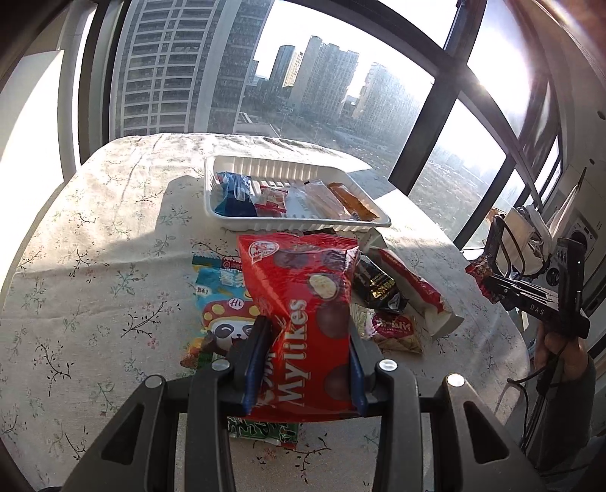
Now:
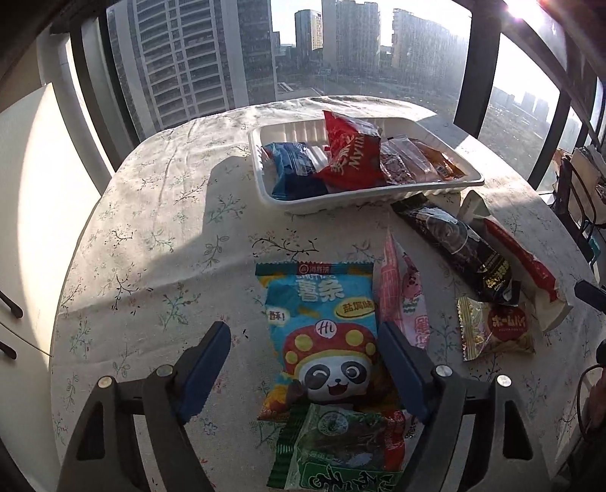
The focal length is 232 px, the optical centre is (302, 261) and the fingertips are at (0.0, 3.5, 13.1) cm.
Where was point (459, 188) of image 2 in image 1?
[367, 227]
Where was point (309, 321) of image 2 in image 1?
[225, 297]
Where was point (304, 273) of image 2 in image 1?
[226, 267]
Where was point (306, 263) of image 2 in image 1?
[229, 261]
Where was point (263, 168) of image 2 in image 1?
[211, 190]
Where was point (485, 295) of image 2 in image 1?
[372, 304]
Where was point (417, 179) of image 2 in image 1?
[332, 217]
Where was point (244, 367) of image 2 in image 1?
[175, 330]
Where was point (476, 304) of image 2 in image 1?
[364, 309]
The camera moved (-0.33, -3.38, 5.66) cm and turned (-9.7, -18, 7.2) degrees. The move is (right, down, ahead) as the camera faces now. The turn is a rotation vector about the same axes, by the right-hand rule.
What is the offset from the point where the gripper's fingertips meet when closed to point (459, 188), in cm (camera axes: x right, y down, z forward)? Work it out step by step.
Match in image 1: (367, 227)
Lens distortion: too large to triangulate
Depth: about 22.2 cm
Right of the camera: about 18.8 cm
Down from the camera: about -8.8 cm
Offset = (right, down, depth) - fingertips = (18.8, -8.8, 22.2) - (0.0, 3.5, 13.1) = (18.8, -12.3, 9.1) cm
Between the fingers? no
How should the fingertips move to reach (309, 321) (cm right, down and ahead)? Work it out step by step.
Match in image 1: (225, 297)
Lens distortion: small
With the camera's turn undone = (225, 297) rotated by (9.7, 18, -7.2) degrees = (303, 261)
Parallax in y = 261 - 321 = -60 px
Pixels from centre = 261 - 261 = 0 px
Depth = (focal length * move down - pixels from centre * move ahead) / parallax = (232 * (-3.38) - 0 * 5.66) / (-60) = (-784.16 - 0) / (-60) = -784.16 / (-60) = 13.1 cm
Right of the camera = (x - centre x) * depth / focal length = (309 - 302) * 13.1 / 232 = 0.4 cm
Down from the camera = (y - centre y) * depth / focal length = (321 - 261) * 13.1 / 232 = 3.4 cm
Offset = (right, down, depth) - fingertips = (0.4, 3.4, 13.1) - (0.0, 3.5, 13.1) = (0.4, -0.1, 0.0) cm
Between the fingers? yes
